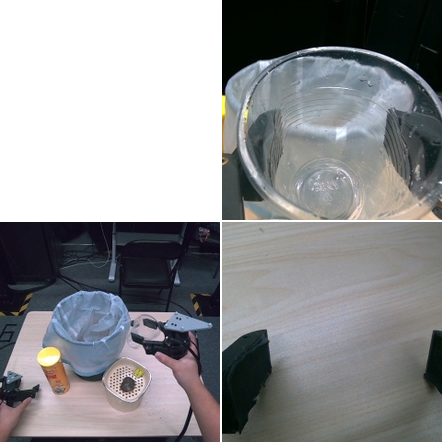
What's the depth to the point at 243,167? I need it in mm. approximately 69 millimetres
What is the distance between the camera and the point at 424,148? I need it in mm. approximately 93 millimetres
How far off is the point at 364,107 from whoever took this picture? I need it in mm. approximately 146 millimetres
